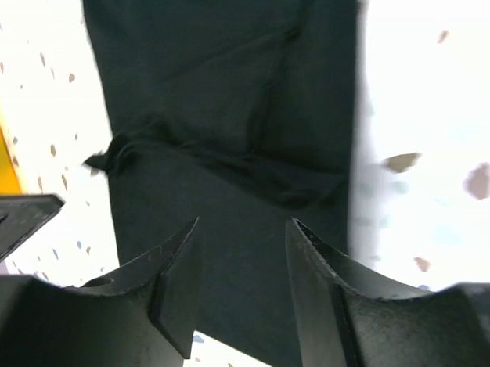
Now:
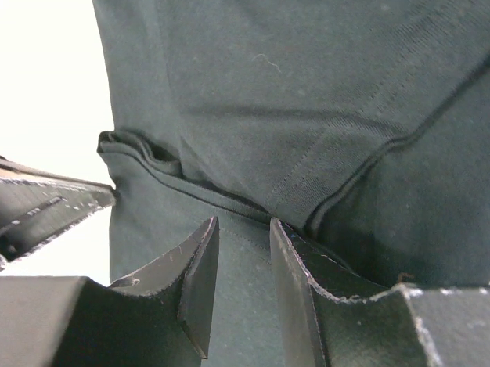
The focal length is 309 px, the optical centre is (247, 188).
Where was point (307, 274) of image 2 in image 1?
on the gripper
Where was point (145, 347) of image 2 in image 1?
on the gripper
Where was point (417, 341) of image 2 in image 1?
on the gripper
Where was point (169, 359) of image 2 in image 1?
on the gripper
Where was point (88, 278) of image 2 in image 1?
on the gripper
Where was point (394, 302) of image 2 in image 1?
on the gripper
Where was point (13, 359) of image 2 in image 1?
on the gripper
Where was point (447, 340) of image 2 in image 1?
on the gripper
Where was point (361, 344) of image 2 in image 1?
on the gripper
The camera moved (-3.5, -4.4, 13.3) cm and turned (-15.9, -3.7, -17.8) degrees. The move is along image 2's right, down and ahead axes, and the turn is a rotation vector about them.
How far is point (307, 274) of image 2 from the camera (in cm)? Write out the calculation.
In image 1: it moves with the camera, so can't triangulate
Estimated depth ≈ 8.0 cm
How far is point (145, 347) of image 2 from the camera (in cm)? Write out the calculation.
In image 1: it moves with the camera, so can't triangulate
Estimated depth ≈ 5.5 cm
